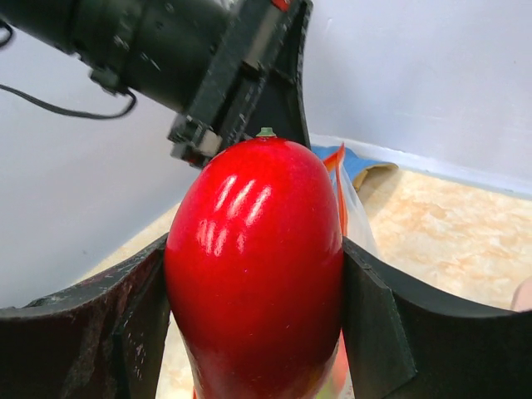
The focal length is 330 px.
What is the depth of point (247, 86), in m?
0.15
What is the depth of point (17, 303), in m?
0.61
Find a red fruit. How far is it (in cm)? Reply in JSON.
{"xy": [253, 255], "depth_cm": 9.4}
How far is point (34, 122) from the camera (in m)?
0.55
